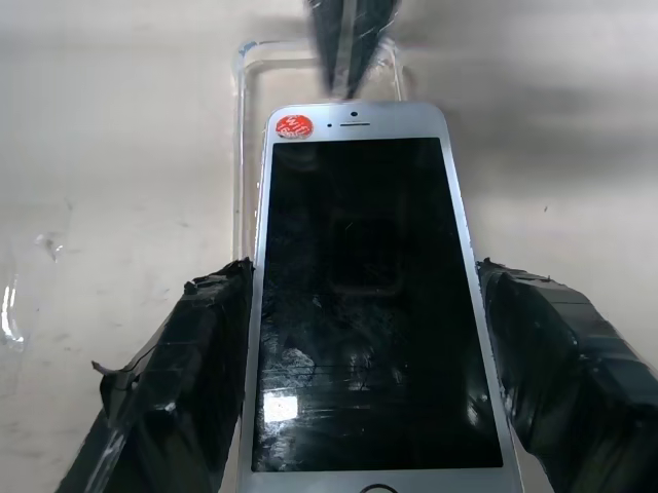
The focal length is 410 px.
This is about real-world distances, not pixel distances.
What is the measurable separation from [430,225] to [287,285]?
0.04 m

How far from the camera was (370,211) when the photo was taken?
10.8 centimetres

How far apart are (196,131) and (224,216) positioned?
3.3 centimetres

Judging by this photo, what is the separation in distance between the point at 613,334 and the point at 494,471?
0.112 ft

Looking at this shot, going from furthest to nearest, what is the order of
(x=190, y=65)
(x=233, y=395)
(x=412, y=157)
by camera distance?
(x=190, y=65)
(x=412, y=157)
(x=233, y=395)

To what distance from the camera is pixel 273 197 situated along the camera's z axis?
0.365 feet

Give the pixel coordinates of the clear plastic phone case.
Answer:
(248, 135)

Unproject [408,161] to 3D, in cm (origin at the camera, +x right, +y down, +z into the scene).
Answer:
(2.4, -2.4, 11.4)

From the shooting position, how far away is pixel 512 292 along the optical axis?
8.3 centimetres

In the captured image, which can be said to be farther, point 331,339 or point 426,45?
point 426,45

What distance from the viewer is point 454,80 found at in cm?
15.0

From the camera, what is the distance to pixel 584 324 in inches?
2.59

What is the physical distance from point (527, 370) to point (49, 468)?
0.367 feet

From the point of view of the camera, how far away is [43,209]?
124 millimetres

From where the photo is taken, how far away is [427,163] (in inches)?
4.49

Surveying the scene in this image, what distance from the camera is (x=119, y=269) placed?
0.12 meters

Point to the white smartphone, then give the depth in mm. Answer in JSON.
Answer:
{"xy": [360, 309], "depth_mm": 94}

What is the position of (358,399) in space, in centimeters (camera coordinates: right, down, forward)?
(0.7, 3.2, 8.4)

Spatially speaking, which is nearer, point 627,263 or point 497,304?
point 497,304
